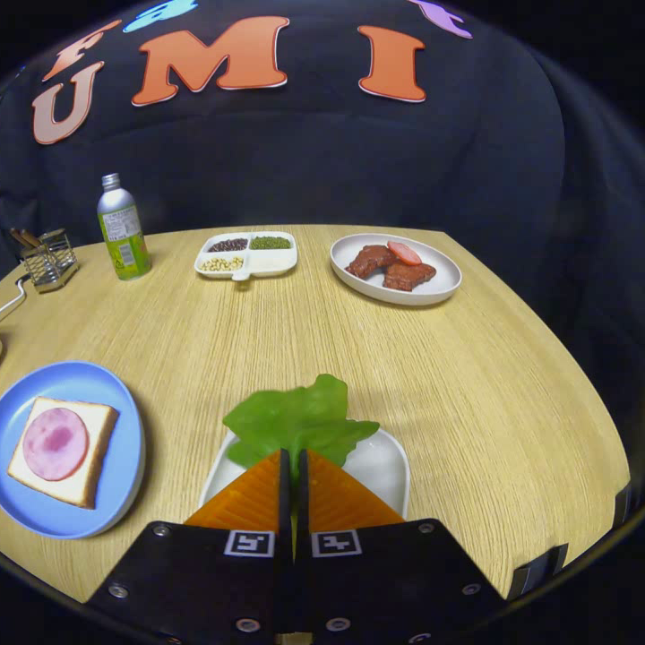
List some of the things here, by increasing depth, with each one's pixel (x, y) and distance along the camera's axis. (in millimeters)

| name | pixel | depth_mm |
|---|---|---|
| white bread slice | [79, 489] | 141 |
| white plate | [378, 461] | 191 |
| green bottle | [119, 221] | 352 |
| brown fried meat | [400, 276] | 397 |
| white plate | [447, 280] | 407 |
| brown fried meat | [371, 258] | 416 |
| white divided tray | [256, 262] | 437 |

